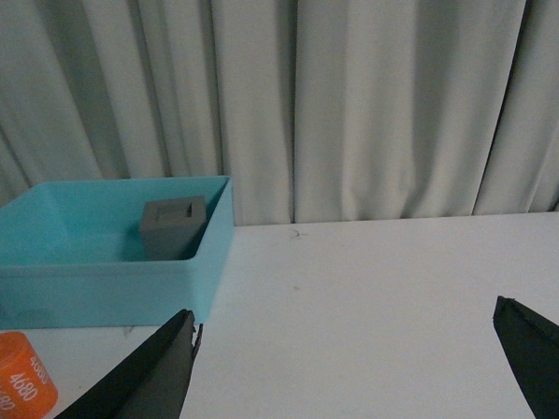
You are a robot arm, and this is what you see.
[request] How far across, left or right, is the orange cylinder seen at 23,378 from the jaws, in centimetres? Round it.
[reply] left 26
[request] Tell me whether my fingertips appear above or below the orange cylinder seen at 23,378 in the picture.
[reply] above
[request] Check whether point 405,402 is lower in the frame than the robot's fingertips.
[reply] yes
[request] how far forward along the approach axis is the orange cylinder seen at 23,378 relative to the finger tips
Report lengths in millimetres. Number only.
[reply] 144
